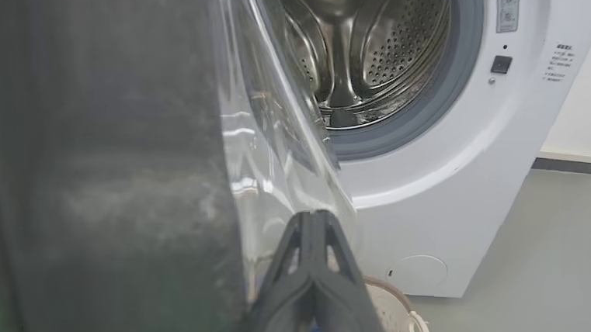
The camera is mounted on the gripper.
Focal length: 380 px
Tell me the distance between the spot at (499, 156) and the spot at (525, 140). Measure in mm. Approximately 39 millimetres
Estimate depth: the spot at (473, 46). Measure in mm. Approximately 465 millimetres
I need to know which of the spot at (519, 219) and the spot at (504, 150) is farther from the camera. The spot at (519, 219)
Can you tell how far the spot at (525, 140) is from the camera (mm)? Approximately 508 millimetres
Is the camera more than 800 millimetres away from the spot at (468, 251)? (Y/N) N
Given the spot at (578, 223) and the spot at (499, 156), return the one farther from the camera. The spot at (578, 223)
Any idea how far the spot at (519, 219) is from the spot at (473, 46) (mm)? Approximately 689 millimetres
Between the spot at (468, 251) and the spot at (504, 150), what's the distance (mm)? Approximately 205 millimetres
